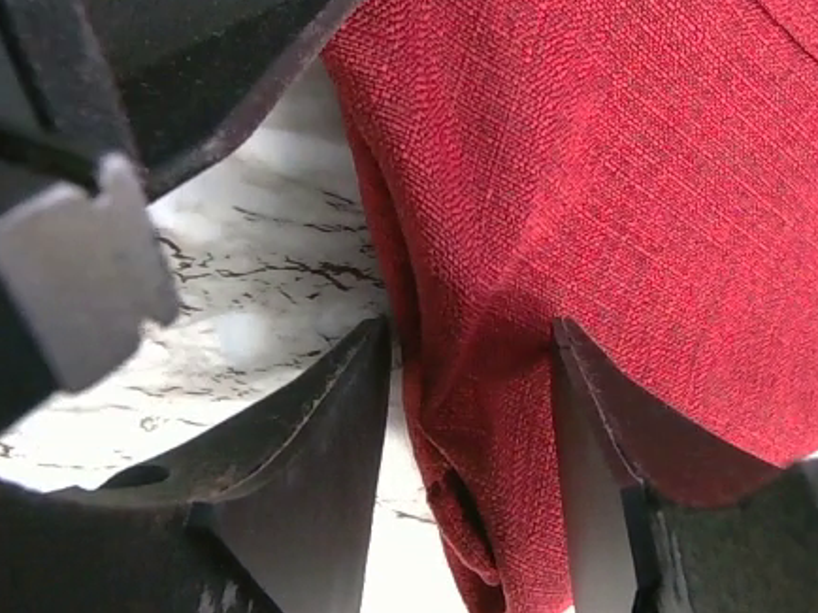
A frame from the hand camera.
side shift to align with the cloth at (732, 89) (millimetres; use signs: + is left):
-57
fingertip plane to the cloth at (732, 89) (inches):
1.8
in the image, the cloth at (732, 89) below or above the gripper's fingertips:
above
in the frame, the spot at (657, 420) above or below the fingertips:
below
